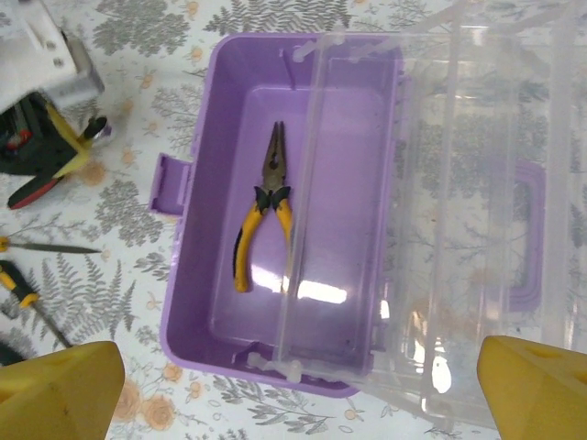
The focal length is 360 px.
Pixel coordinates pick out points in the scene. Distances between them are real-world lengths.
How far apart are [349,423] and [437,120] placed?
275 mm

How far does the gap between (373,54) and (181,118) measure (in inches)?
8.21

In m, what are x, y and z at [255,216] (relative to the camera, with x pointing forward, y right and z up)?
(0.325, -0.037, 0.003)

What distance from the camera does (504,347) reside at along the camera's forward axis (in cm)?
8.3

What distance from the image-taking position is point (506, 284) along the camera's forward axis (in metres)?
0.29

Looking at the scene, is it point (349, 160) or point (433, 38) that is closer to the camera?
point (433, 38)

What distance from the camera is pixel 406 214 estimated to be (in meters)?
0.32

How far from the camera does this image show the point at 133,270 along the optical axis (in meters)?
0.35

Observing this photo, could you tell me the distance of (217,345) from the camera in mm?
307

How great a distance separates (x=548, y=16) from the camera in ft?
0.69

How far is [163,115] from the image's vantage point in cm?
37.9

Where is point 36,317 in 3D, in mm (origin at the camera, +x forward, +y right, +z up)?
(365, -268, -101)

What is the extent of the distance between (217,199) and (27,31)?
0.593 ft

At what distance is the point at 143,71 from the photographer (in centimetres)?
39.3

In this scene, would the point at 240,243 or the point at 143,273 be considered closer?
the point at 240,243

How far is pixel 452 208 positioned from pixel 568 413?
26.5 cm

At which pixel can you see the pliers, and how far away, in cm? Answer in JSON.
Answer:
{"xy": [264, 209], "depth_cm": 32.7}

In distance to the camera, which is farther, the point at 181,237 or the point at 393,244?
the point at 393,244
